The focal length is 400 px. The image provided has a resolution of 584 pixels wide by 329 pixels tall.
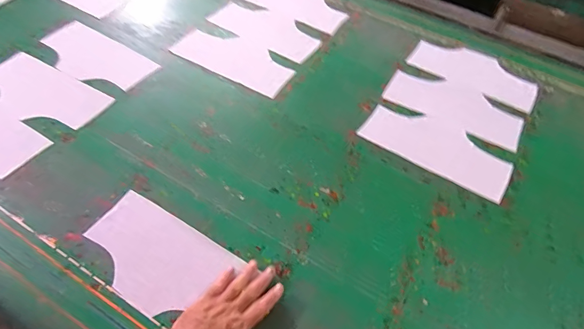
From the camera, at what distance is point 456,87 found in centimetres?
101.2

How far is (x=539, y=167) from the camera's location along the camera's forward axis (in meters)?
0.864

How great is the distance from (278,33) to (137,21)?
398mm

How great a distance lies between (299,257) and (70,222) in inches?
16.46

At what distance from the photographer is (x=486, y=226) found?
2.504ft

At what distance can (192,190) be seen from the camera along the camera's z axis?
2.566 feet

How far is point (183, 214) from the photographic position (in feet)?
2.460

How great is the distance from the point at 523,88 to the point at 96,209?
1025 millimetres

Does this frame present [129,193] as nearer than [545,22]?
Yes

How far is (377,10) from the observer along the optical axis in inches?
49.49

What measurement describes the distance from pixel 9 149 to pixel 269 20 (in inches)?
30.28

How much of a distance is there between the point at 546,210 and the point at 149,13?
3.662ft

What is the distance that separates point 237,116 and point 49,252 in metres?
0.441

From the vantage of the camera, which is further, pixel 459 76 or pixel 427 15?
pixel 427 15

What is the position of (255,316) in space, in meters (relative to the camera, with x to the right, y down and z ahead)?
(-0.054, 0.230, 0.604)

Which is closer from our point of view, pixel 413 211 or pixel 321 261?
pixel 321 261

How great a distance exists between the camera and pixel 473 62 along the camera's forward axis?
41.38 inches

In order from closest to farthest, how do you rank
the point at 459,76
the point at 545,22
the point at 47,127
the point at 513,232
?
the point at 513,232 < the point at 47,127 < the point at 459,76 < the point at 545,22

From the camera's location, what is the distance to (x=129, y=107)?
89.2cm

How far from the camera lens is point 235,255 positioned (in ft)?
2.233

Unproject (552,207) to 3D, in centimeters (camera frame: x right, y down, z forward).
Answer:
(51.4, 8.5, 78.9)

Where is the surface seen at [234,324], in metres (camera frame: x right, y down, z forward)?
(-0.085, 0.235, 0.587)

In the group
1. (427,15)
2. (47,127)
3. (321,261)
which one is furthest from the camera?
(427,15)
